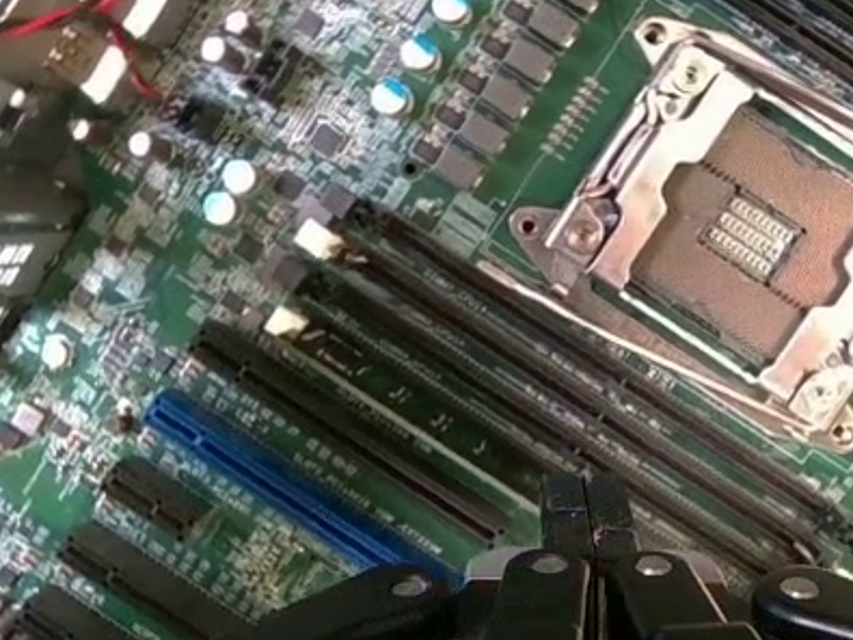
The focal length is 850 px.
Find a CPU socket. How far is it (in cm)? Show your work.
Position in the image: (743, 236)
Edges: (671, 357), (812, 87)
Apparent size = √((812 − 671)² + (357 − 87)²) = 305 px
Physical size ≈ 7.4 cm
Depth = focal length × physical size / apparent size = 850 × 7.4 / 305 = 20.6 cm
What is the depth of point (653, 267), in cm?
20.8
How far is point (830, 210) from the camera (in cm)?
20.7
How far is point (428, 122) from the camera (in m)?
0.211
